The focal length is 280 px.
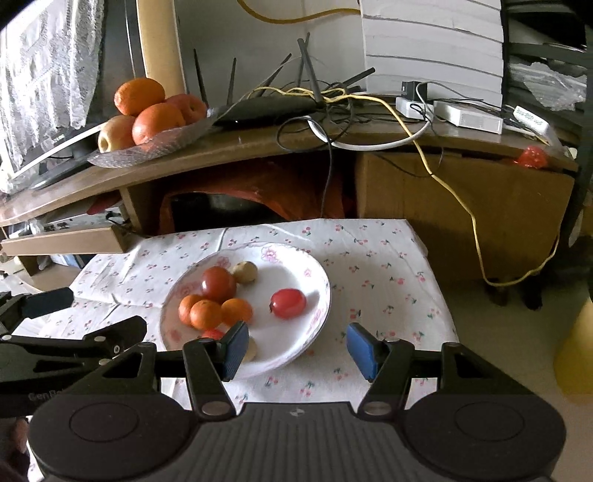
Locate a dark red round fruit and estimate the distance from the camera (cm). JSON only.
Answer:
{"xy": [219, 284], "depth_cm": 28.6}

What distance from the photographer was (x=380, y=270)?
0.322 meters

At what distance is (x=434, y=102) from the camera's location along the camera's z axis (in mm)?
448

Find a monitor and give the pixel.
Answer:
(45, 93)

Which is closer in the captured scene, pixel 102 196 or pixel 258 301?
pixel 258 301

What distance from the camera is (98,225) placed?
40.9 centimetres

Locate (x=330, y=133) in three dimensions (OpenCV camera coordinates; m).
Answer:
(0.042, -0.173, 0.348)

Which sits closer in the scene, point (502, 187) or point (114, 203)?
point (502, 187)

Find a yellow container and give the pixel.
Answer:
(576, 356)

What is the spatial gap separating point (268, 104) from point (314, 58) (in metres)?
0.245

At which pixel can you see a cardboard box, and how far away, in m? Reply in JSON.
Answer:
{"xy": [463, 185], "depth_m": 0.363}

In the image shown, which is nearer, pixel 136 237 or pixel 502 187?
pixel 502 187

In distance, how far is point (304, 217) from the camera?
490 mm

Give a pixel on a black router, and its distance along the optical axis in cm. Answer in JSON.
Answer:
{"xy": [267, 106], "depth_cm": 46.4}

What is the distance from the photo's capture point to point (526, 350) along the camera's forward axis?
45.1 cm

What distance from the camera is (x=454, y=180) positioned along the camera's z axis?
0.361 metres

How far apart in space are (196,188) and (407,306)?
0.400m

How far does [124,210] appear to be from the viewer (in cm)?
44.4

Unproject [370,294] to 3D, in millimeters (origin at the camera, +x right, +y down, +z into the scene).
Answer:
(78, 37, 297)

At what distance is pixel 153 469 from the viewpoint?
33 millimetres

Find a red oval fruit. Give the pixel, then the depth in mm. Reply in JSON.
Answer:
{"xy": [288, 303], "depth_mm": 265}

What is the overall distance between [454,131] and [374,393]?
46.2 centimetres

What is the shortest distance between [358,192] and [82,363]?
47.7 centimetres
